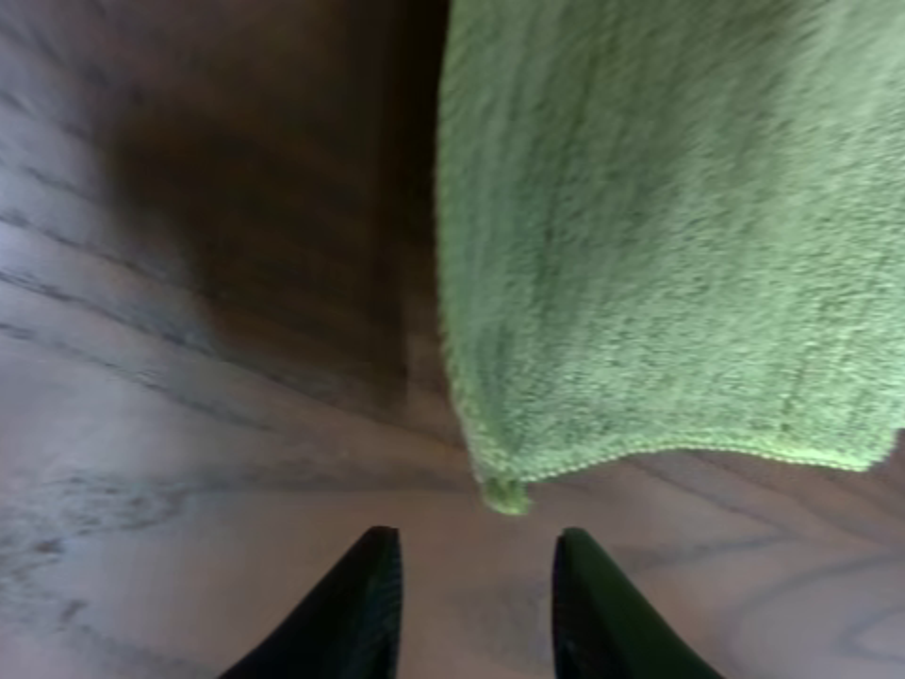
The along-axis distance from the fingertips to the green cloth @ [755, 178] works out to 5 centimeters.
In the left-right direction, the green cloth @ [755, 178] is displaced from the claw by 6 centimeters to the right.
